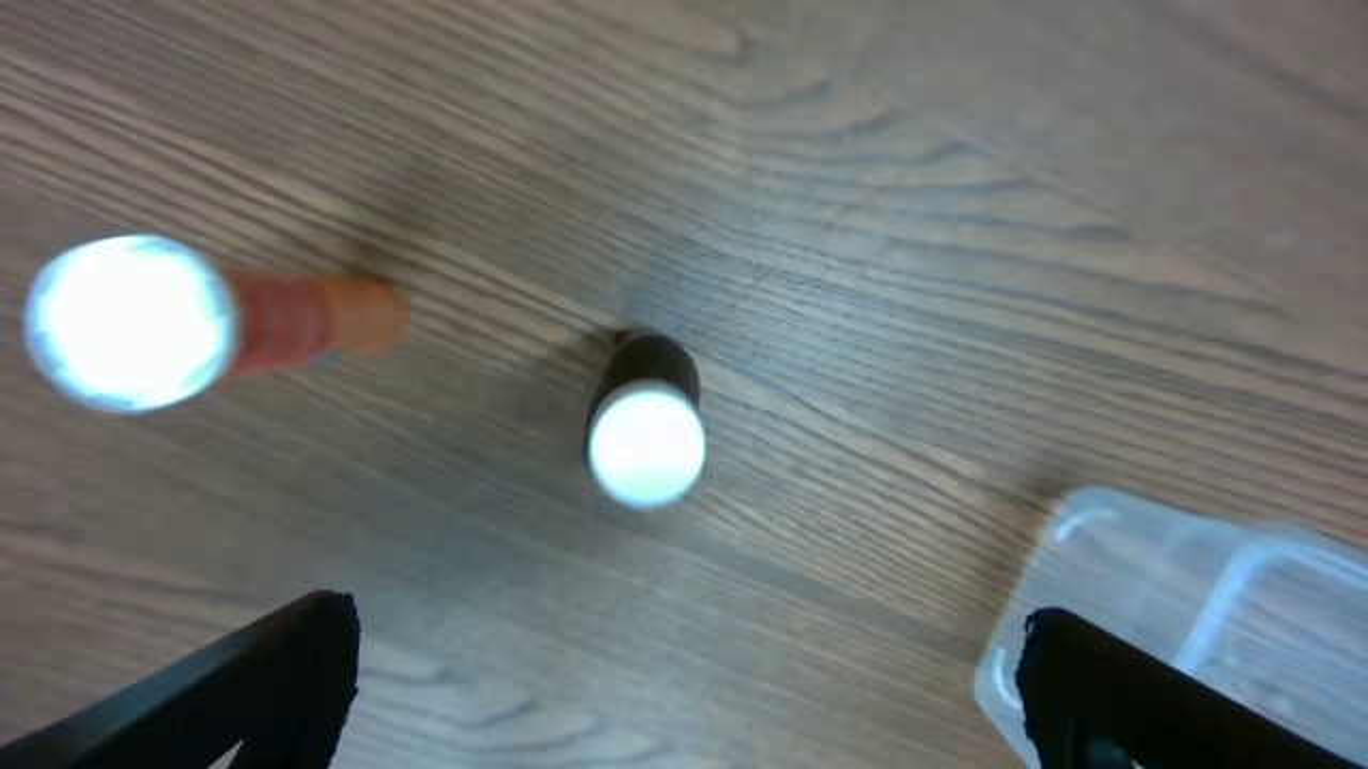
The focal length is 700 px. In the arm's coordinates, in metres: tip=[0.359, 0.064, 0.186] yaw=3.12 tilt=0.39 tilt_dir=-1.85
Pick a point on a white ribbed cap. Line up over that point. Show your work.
White ribbed cap: at (648, 441)
Going straight down, the gripper lands at: (650, 492)
Gap right in the picture ~ -0.001 m
Gap up in the picture ~ 0.014 m
Picture right, in the arm's axes = (cos(yaw), sin(yaw)) = (cos(3.12), sin(3.12)) = (-1.000, 0.022)
Picture up, in the arm's axes = (-sin(yaw), cos(yaw)) = (-0.022, -1.000)
Move = gap right * picture right + gap up * picture up = -0.001 * (-1.000, 0.022) + 0.014 * (-0.022, -1.000) = (0.001, -0.014) m
Target = tip + move = (0.359, 0.064) + (0.001, -0.014) = (0.360, 0.050) m
Distance to move = sqrt(0.001**2 + (-0.014)**2) = 0.014 m
Lined up before moving (within 0.02 m)? 0.014 < 0.02, so yes
